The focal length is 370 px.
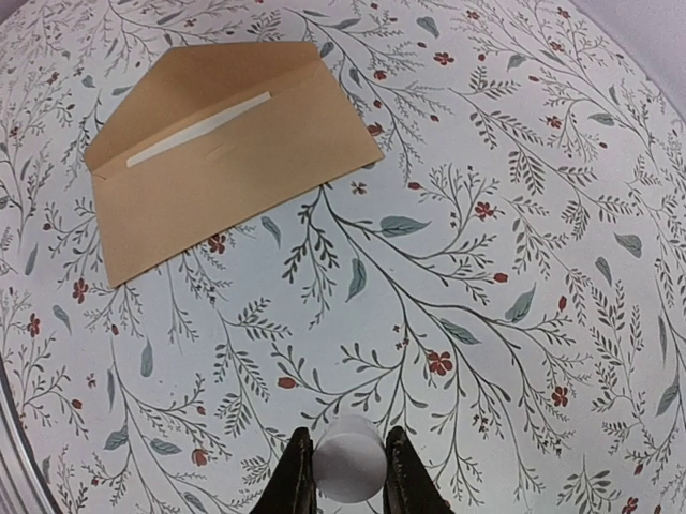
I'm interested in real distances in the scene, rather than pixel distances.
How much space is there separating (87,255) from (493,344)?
301 millimetres

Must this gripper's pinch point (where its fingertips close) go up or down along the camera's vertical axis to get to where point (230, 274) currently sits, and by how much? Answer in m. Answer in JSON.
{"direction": "up", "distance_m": 0.039}

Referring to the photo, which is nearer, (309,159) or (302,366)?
(302,366)

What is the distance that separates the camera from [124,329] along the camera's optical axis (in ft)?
0.728

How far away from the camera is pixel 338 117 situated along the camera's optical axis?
0.258 m

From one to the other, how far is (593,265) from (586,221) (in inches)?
1.34

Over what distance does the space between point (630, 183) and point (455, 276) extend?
7.45 inches

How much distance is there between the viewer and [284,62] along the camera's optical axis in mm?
268

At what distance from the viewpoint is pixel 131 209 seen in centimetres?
24.4

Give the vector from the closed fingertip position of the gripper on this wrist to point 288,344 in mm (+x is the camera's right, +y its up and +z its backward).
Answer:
(-35, -2, -124)

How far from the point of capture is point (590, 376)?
8.04 inches

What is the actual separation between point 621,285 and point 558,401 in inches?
3.95

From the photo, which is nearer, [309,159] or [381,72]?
[309,159]

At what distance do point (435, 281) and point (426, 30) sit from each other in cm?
22.9

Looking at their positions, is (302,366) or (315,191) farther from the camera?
(315,191)

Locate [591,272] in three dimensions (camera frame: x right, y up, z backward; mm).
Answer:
(178, -13, -223)

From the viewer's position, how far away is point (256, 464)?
19.8cm

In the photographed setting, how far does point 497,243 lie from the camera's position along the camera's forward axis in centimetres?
23.1

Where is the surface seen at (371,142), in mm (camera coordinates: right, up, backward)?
(19, 79, -251)

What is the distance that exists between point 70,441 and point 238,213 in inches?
8.80

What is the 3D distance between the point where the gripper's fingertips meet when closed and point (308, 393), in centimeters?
12.3

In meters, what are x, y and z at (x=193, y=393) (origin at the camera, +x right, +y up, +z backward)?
(-0.097, -0.089, -0.210)

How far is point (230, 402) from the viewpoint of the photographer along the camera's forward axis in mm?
209

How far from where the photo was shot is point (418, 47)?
0.278 meters

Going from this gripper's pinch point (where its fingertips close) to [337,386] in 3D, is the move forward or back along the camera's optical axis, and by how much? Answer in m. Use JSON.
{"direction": "forward", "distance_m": 0.117}
